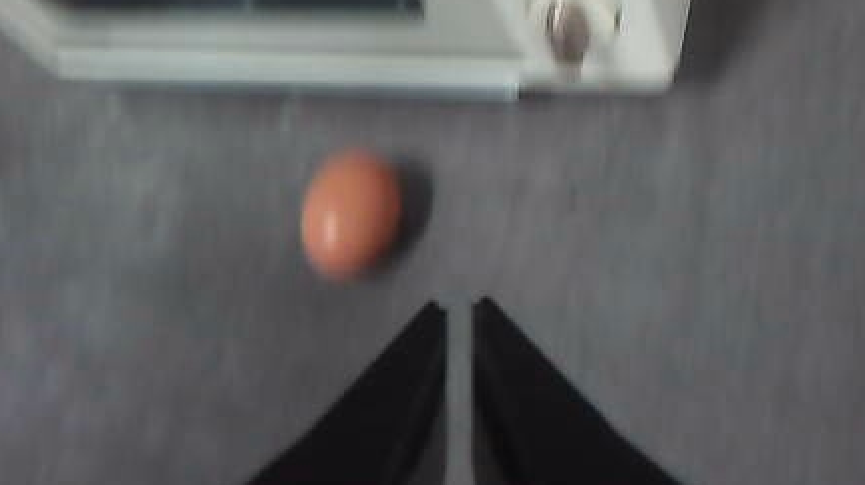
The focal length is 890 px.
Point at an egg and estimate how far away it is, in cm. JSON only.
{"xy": [352, 193], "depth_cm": 38.9}
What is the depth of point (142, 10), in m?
0.46
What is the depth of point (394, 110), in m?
0.46
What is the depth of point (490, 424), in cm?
9.7
